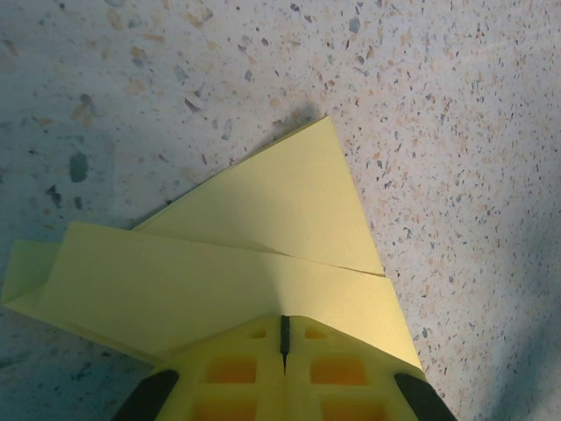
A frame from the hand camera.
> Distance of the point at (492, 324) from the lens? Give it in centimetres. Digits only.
17.6
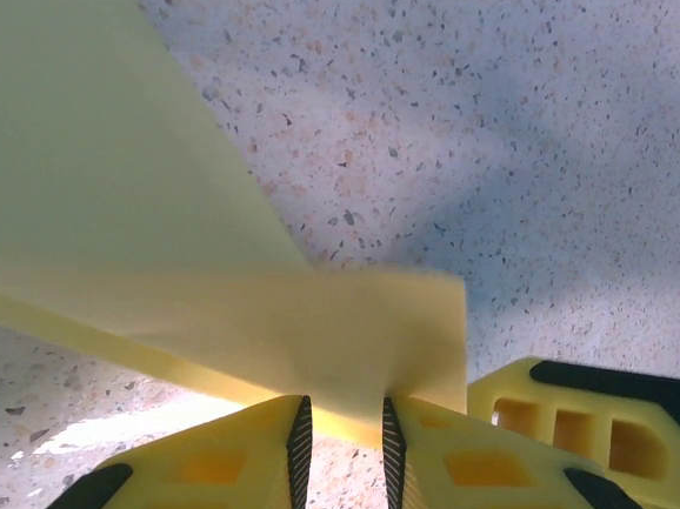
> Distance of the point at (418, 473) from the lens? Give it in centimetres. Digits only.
6.2
